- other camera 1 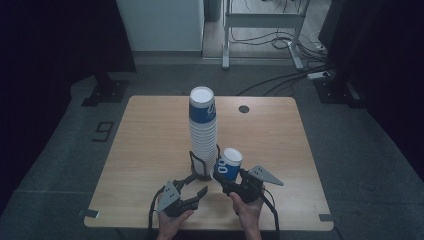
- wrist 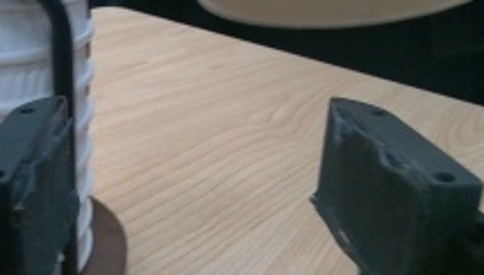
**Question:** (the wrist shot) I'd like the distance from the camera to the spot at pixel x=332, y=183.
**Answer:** 113 millimetres

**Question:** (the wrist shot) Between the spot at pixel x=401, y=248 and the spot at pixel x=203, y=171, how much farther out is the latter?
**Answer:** 210 millimetres

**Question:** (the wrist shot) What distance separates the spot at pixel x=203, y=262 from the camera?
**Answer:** 222 millimetres

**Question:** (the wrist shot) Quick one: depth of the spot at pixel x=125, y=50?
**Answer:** 497 millimetres

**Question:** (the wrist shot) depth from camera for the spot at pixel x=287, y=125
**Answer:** 374 millimetres

